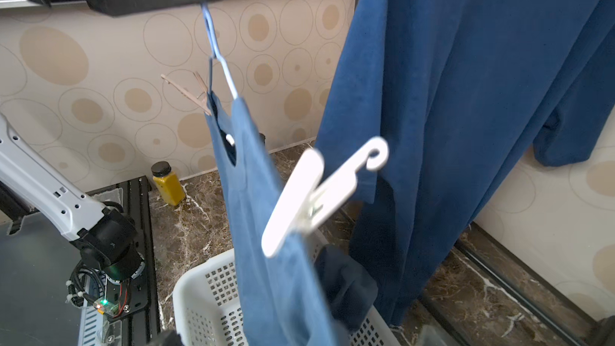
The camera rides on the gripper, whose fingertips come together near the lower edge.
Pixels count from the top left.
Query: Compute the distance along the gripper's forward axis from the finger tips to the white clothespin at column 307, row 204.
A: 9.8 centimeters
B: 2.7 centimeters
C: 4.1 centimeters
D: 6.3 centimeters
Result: D
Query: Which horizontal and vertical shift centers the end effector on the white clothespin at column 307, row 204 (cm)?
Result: right by 0.3 centimeters, up by 2.0 centimeters
